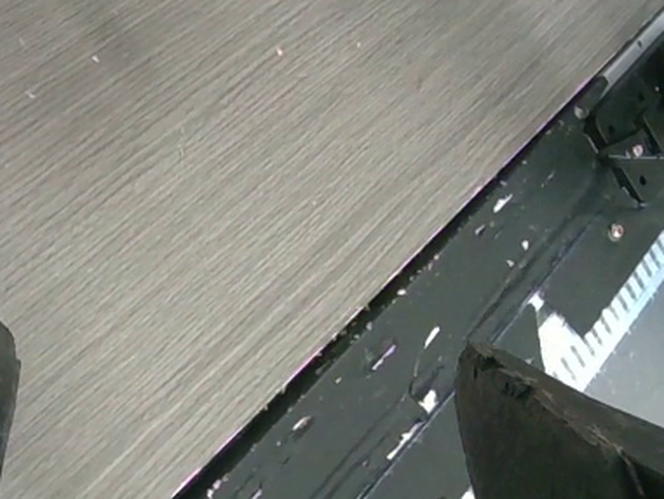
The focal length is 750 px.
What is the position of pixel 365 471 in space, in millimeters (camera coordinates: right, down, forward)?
(16, 111, 377)

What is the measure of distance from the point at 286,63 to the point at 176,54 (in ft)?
0.196

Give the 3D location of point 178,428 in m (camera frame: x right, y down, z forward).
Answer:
(-0.069, 0.079, 0.329)

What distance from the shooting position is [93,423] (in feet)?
1.015

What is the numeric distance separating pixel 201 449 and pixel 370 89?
0.207 metres

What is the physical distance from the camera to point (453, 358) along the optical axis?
0.417 metres

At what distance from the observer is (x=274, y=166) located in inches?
14.66

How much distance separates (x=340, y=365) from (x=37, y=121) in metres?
0.184

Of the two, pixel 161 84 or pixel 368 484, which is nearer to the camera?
pixel 161 84

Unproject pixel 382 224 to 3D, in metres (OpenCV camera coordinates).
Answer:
(0.025, -0.013, 0.403)

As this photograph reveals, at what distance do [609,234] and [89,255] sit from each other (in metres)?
0.328

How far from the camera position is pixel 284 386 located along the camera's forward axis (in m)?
0.361

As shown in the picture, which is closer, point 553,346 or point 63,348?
point 63,348

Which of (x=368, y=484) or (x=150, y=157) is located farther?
(x=368, y=484)

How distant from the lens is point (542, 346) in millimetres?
450

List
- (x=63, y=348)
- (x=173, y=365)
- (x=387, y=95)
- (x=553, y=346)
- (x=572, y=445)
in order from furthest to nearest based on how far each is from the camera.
(x=553, y=346) > (x=387, y=95) > (x=173, y=365) > (x=63, y=348) > (x=572, y=445)

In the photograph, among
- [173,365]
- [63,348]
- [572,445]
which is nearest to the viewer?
[572,445]

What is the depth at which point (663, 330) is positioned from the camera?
0.509 m

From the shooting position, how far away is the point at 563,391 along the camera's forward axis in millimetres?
114

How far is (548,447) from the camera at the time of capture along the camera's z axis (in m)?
0.106

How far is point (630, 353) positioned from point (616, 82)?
178 millimetres

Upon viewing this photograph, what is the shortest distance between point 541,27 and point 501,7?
3.4 cm

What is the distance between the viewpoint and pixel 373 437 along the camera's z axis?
0.382 metres
